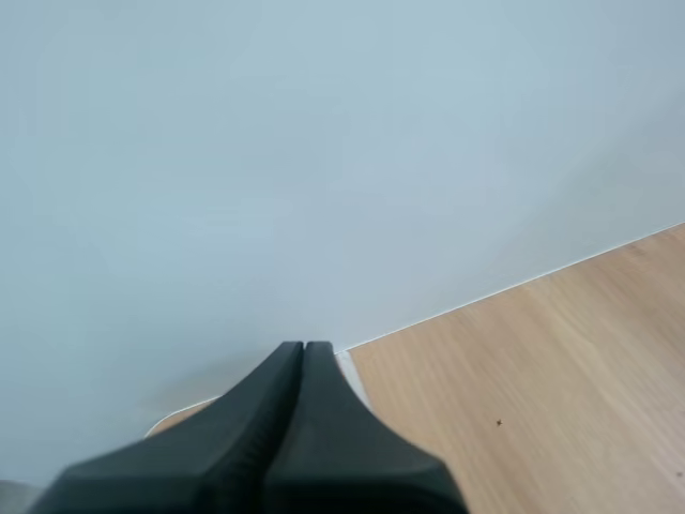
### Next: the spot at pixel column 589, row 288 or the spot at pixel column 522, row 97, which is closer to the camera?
the spot at pixel column 522, row 97

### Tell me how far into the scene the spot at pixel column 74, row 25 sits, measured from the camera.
approx. 15.5 cm

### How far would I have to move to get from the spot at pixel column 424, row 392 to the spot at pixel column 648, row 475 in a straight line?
approx. 17.4 cm

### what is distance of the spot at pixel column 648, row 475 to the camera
approx. 30.9 cm

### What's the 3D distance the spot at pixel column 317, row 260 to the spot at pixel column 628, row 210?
approx. 30.5 cm

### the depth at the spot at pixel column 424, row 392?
approx. 37.4 cm

